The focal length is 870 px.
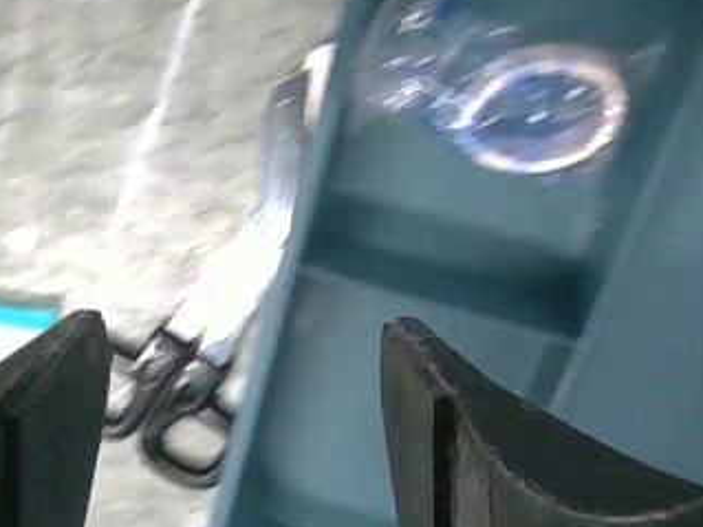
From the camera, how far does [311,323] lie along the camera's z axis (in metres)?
0.252

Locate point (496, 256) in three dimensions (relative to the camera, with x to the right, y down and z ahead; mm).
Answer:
(39, -2, 238)

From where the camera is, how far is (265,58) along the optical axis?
22.2 centimetres

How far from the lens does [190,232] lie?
245 mm

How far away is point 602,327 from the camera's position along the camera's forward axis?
0.801ft

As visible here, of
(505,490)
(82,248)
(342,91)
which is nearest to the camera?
(505,490)

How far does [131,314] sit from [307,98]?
86 millimetres

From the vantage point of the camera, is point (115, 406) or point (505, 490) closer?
point (505, 490)

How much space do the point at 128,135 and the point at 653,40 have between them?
137 mm

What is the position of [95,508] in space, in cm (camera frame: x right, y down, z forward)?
(-8.7, 8.3, 29.1)

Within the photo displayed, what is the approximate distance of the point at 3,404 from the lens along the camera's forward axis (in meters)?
0.098

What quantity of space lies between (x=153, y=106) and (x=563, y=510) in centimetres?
18.9

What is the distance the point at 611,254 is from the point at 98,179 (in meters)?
0.139

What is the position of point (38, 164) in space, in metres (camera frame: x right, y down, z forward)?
(-0.090, -0.028, 0.240)

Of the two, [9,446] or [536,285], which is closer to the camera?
[9,446]

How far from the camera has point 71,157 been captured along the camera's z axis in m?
0.238

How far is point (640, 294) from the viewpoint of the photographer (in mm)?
239

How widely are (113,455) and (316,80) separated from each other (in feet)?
0.465

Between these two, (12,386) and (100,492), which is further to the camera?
(100,492)

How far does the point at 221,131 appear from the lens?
9.12 inches

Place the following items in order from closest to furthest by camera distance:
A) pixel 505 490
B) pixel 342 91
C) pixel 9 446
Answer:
pixel 505 490
pixel 9 446
pixel 342 91

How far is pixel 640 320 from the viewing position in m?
0.242
